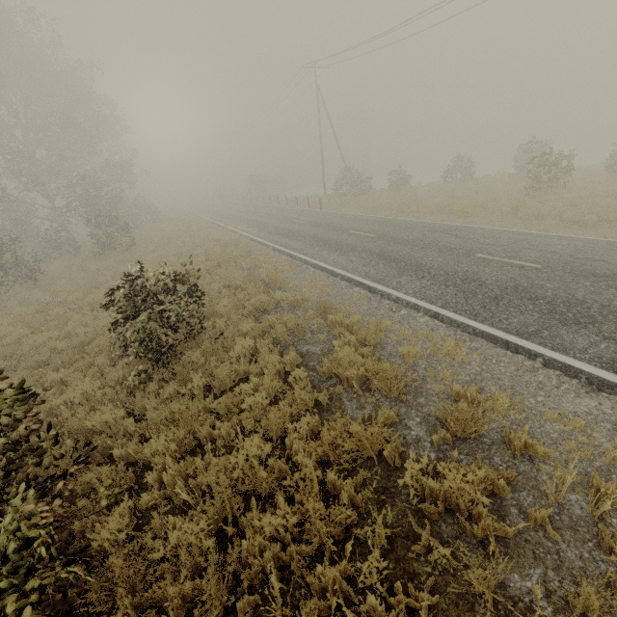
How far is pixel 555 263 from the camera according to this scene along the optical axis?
28.5ft

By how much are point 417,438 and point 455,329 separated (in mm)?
3257

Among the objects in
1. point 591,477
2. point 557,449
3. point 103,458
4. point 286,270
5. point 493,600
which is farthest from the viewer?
point 286,270

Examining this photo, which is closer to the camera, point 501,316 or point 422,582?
point 422,582

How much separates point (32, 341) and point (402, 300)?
1163 centimetres

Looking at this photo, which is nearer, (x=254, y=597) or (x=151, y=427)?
(x=254, y=597)

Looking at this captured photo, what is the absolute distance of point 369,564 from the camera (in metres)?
3.30

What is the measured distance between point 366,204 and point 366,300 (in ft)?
56.0

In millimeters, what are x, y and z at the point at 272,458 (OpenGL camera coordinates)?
(-534, -2215, -4559)

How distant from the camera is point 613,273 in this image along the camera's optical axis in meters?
7.65

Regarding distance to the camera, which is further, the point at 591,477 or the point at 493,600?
the point at 591,477

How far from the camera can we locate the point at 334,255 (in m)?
13.0

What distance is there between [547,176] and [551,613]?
66.1 feet

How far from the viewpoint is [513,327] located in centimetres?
646

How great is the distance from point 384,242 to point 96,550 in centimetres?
1270

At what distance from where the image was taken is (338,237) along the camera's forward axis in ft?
51.0

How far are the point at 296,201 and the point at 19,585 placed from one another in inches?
1217

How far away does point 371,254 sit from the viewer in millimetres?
12203

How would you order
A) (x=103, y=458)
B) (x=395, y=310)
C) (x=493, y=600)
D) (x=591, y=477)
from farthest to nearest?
(x=395, y=310) → (x=103, y=458) → (x=591, y=477) → (x=493, y=600)

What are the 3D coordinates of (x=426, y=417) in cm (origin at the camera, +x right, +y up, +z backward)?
(189, -175, -494)

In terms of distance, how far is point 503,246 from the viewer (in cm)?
1065

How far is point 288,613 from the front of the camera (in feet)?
10.4
